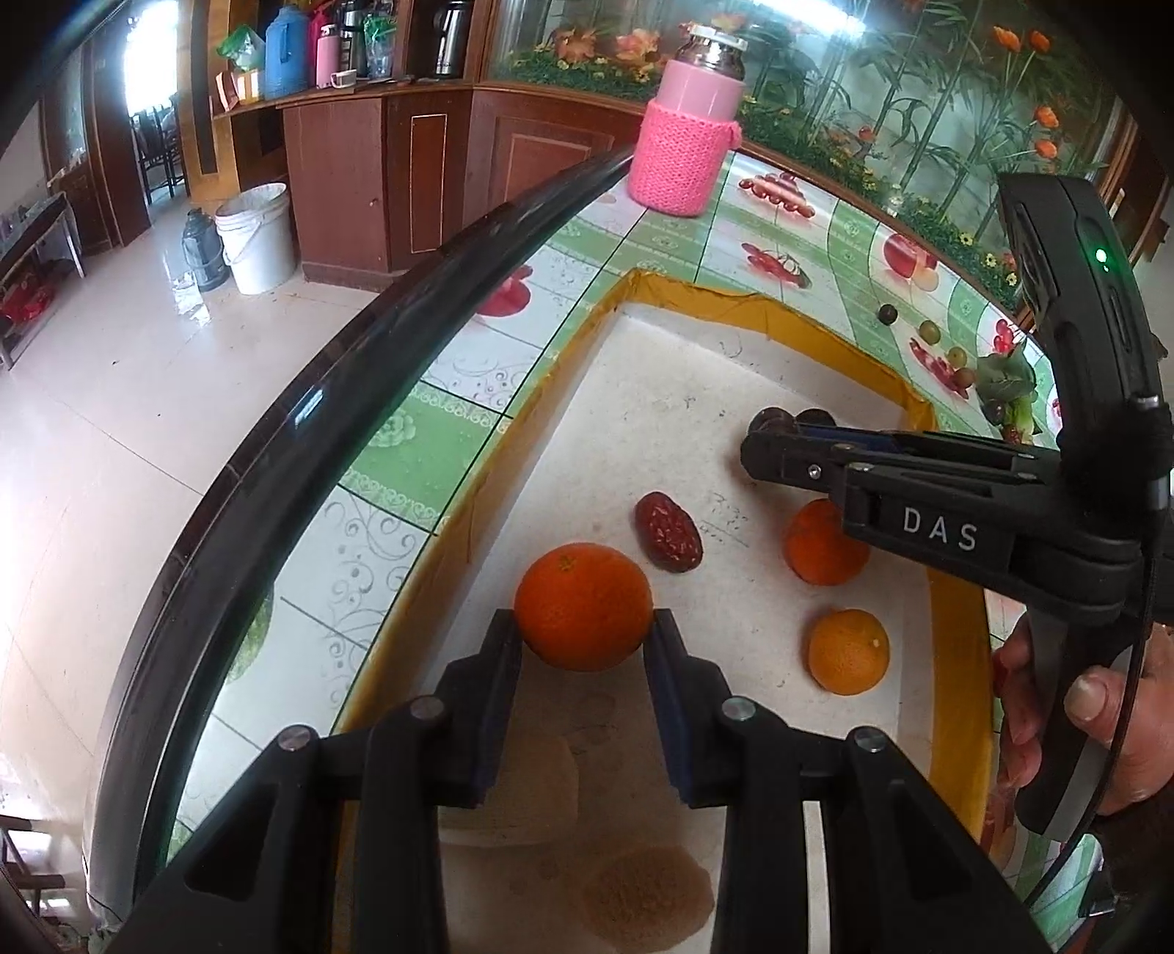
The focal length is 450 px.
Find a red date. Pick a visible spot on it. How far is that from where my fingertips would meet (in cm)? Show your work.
Where the fingertips would meet: at (579, 623), depth: about 13.1 cm
Red date: at (668, 533), depth: about 14.8 cm
Forward = object depth - fingertip depth = 14.8 - 13.1 = 1.7 cm
Right of the fingertips: about 3.0 cm
Down from the fingertips: about -2.6 cm
Distance = sqrt(forward^2 + right^2 + down^2) = sqrt(1.7^2 + 3.0^2 + (-2.6)^2) = 4.3 cm
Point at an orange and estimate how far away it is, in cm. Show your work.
Pixel: (584, 606)
Opposite edges: (513, 607), (652, 607)
Span in the image = 652 - 513 = 139 px
Real span: about 3.4 cm
Depth = focal length * real span / span in the image = 450 * 3.4 / 139 = 11.0 cm
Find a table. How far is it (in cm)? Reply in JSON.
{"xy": [456, 368], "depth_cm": 18.7}
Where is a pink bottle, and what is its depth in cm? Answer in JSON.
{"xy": [694, 125], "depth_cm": 25.1}
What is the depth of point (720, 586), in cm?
15.7
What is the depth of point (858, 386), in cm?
20.4
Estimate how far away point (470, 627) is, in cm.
13.2
